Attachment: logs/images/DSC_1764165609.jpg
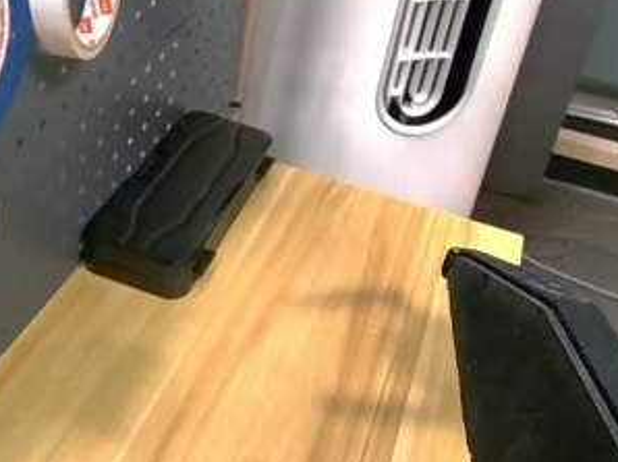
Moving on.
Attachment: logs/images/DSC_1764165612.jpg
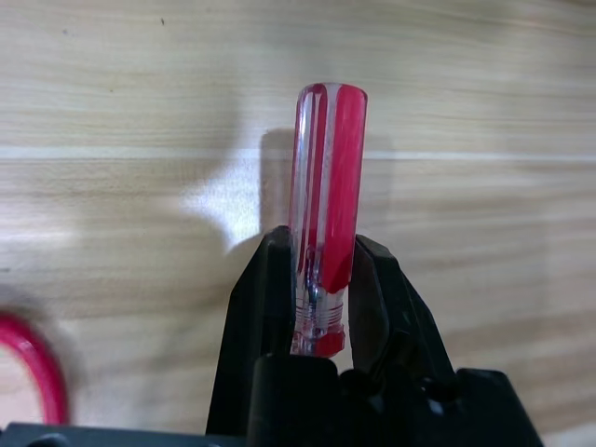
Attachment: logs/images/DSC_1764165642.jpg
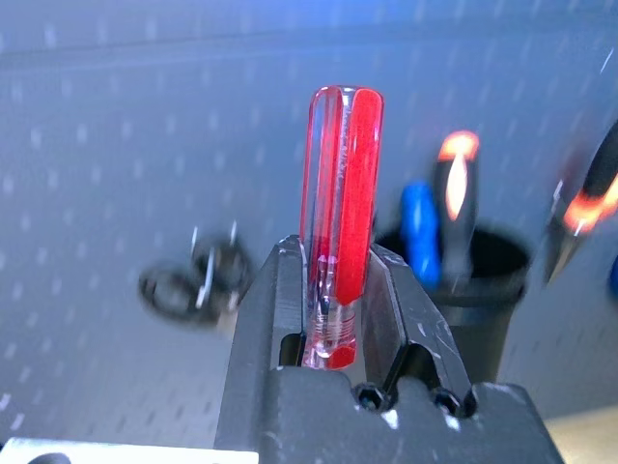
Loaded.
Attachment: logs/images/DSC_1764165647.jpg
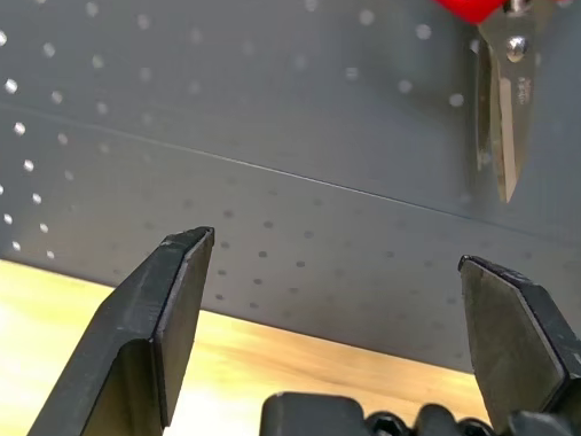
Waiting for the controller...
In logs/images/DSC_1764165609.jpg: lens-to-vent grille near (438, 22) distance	95.6 cm.
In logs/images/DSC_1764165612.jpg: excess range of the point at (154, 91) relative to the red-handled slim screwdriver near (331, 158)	3.8 cm.
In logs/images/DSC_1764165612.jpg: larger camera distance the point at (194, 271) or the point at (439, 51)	The point at (439, 51).
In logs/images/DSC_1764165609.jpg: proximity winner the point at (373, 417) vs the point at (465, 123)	The point at (373, 417).
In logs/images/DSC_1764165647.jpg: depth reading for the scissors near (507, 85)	17.3 cm.
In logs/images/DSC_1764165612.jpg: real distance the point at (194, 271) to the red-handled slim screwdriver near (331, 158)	7.0 cm.
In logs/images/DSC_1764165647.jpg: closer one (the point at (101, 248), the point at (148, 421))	The point at (148, 421).
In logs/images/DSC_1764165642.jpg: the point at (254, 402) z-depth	6.3 cm.
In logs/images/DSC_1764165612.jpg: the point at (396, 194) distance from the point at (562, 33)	12.8 cm.
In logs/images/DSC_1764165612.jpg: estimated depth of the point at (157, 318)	13.6 cm.
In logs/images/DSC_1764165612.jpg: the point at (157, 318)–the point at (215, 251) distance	3.2 cm.
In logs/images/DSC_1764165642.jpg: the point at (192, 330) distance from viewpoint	29.4 cm.
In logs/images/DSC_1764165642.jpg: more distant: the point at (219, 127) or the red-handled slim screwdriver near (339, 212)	The point at (219, 127).
